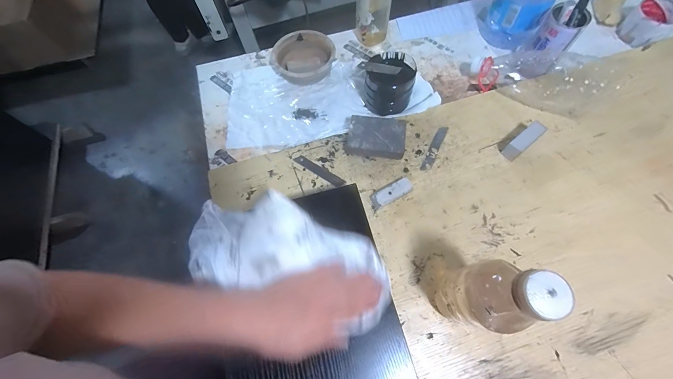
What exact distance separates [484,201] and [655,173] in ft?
0.960

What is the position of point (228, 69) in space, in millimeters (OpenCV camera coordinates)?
(-244, -270, 662)

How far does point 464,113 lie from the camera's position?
0.559 meters

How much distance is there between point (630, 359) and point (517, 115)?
0.403 meters

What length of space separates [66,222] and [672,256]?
217.6 centimetres

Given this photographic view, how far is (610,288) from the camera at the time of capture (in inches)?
16.94

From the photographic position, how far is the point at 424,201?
495mm

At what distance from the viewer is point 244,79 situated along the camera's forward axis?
24.76 inches

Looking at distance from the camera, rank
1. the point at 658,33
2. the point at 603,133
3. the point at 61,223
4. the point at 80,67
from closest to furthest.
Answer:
the point at 603,133, the point at 658,33, the point at 61,223, the point at 80,67

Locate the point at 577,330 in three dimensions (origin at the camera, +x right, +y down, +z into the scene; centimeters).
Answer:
(33.8, 19.7, 41.1)

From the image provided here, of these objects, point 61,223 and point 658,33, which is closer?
point 658,33

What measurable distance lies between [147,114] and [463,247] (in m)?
2.080

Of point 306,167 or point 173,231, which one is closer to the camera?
point 306,167

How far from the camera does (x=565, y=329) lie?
16.22 inches

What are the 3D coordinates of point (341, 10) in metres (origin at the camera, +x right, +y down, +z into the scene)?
(0.029, -0.984, 1.615)

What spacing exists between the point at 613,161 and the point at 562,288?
422 mm

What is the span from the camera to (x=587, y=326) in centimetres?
41.2

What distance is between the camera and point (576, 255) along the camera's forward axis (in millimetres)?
449

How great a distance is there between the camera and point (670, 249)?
0.449 meters

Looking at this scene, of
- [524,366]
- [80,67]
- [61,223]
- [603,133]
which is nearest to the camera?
[524,366]

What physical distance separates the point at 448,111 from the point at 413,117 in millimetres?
68

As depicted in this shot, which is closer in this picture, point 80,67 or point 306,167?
point 306,167

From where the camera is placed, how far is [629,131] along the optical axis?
52.8 cm
